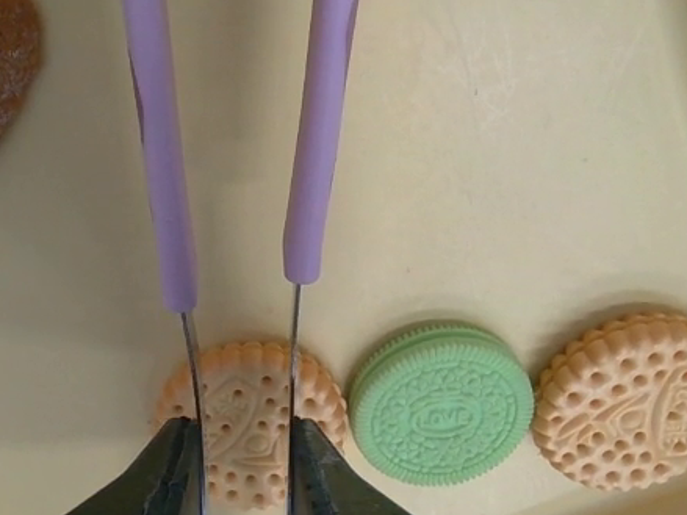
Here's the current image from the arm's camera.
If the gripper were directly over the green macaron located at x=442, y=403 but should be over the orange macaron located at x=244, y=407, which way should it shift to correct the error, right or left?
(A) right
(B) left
B
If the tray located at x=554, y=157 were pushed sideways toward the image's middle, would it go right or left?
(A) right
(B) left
B
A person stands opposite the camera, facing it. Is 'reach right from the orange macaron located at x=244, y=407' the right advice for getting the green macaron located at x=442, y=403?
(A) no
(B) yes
A
